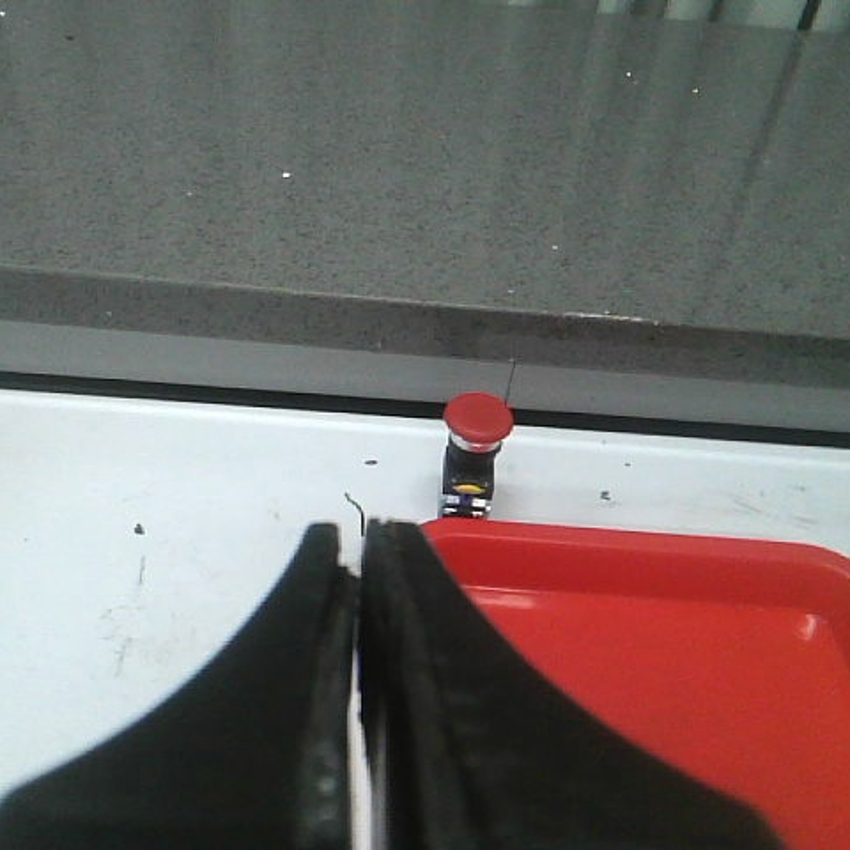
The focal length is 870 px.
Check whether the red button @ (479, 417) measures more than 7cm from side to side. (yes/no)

No.

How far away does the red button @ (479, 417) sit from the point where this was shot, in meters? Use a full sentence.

Measured from the camera, the red button @ (479, 417) is 0.478m away.

